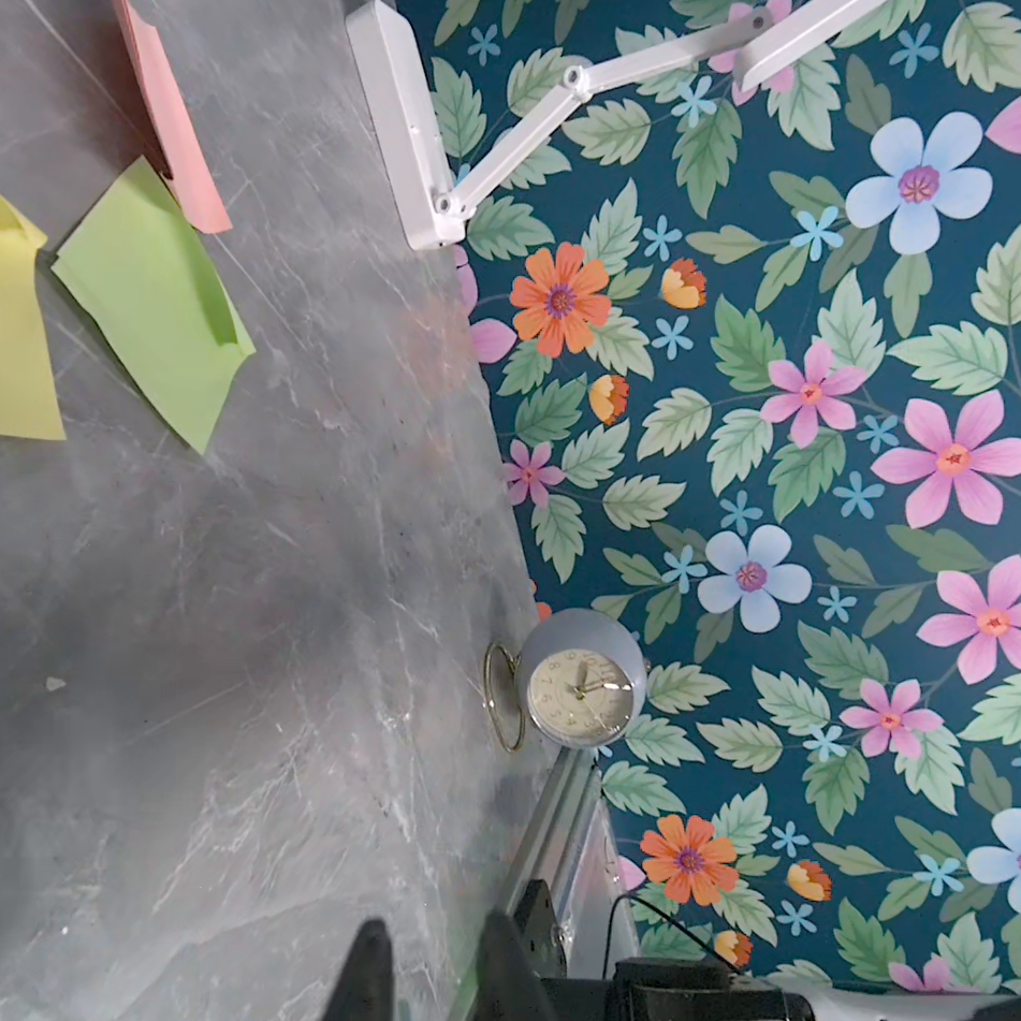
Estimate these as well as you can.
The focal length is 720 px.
Sliding the green page straight sideways out of the frame, which way is the longer trip, left or right? right
Sliding the green page straight sideways out of the frame, which way is the longer trip, left or right? right
